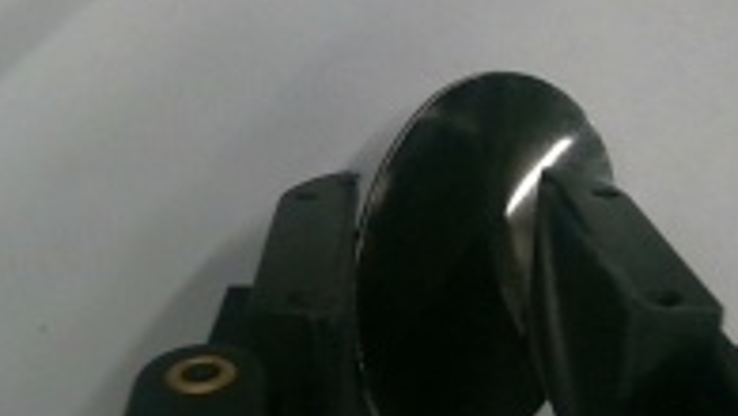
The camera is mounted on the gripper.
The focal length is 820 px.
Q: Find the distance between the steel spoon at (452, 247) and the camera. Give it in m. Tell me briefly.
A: Roughly 0.090 m.
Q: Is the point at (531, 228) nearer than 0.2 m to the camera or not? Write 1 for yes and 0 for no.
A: 1
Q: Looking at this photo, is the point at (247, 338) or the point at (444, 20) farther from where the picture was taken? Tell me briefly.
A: The point at (444, 20), by depth.
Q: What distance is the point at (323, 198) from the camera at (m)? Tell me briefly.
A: 0.091 m from the camera.
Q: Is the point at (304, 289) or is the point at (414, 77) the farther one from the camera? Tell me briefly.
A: The point at (414, 77) is further away.
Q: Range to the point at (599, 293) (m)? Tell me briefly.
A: Approximately 0.076 m.
